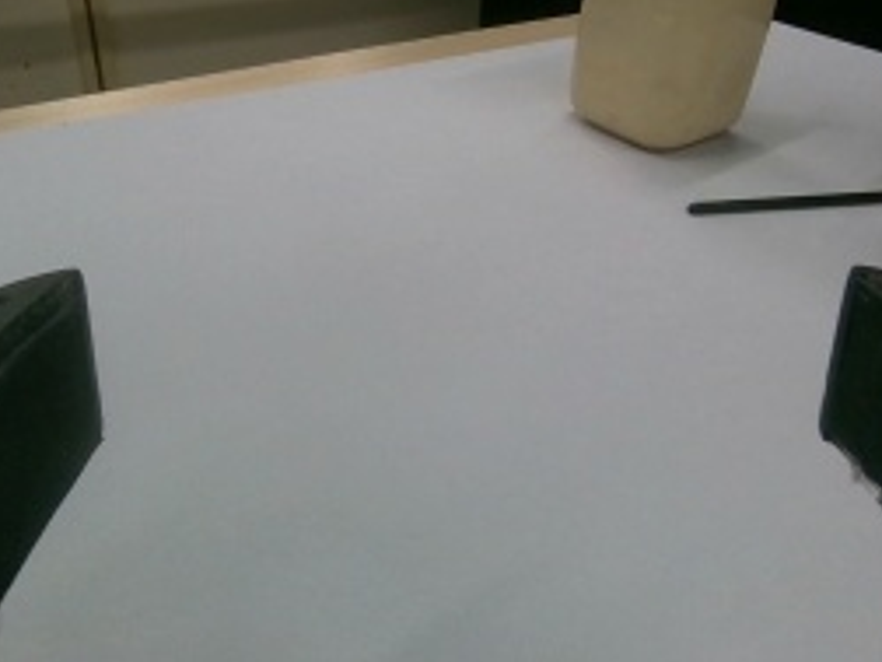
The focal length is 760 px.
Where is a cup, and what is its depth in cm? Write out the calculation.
Position in the image: (677, 1)
Edge pixels: (583, 19), (762, 50)
Size in pixels = √((762 - 583)² + (50 - 19)²) = 182 px
True size ≈ 9.8 cm
Depth = focal length · true size / size in pixels = 760 · 9.8 / 182 = 40.9 cm
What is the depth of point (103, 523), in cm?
20.6
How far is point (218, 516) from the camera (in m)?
0.209
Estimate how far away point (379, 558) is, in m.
0.200
